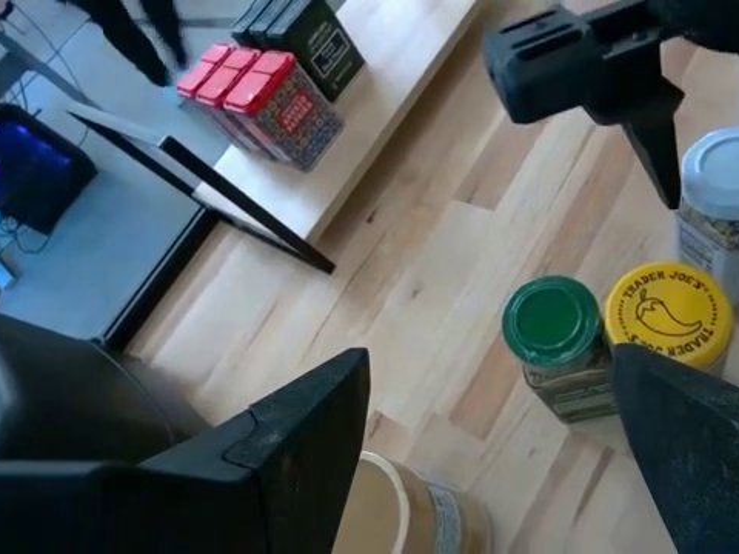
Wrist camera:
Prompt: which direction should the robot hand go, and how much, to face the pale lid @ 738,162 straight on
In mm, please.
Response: right by 123 mm, up by 30 mm

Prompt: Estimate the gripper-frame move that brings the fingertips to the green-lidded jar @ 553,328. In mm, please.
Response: right by 40 mm, down by 40 mm, forward by 105 mm

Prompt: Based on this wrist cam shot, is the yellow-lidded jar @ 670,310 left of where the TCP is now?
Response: no

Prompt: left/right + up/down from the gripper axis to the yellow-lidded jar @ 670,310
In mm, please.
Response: right by 84 mm, down by 25 mm

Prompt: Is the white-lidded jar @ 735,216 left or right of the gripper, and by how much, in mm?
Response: right by 121 mm

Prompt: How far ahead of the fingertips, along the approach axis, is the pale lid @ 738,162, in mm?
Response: 130 mm

